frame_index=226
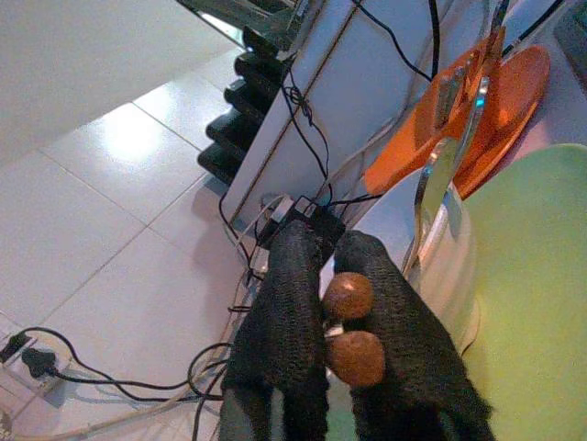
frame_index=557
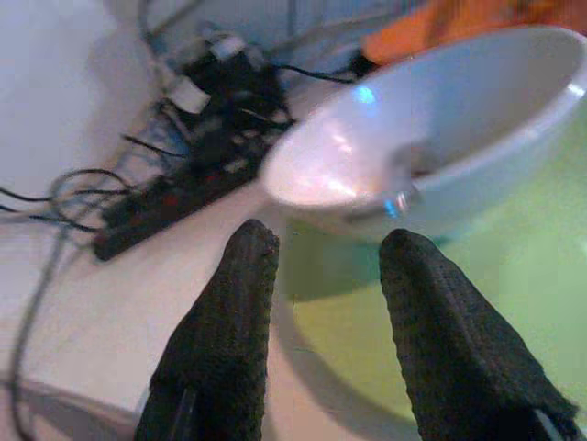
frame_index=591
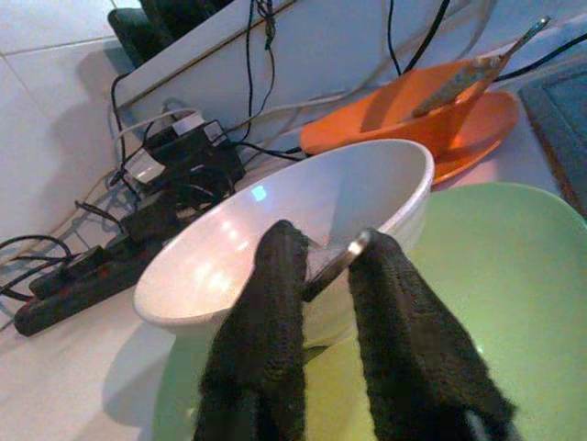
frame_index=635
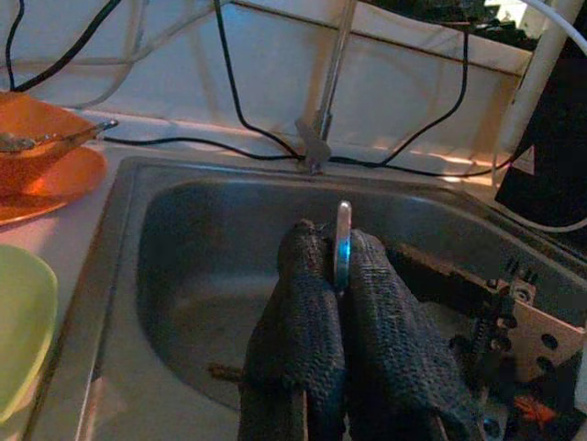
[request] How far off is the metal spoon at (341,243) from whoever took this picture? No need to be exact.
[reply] Approximately 8 cm
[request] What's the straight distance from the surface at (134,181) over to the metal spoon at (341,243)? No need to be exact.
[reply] Approximately 38 cm
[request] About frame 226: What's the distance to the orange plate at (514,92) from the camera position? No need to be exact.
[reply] Approximately 34 cm
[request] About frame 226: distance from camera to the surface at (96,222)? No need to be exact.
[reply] Approximately 74 cm
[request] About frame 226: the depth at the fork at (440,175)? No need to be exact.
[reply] Approximately 15 cm
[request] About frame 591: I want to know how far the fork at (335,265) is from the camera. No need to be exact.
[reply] Approximately 9 cm
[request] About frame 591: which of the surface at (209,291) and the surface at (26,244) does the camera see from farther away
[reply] The surface at (26,244)
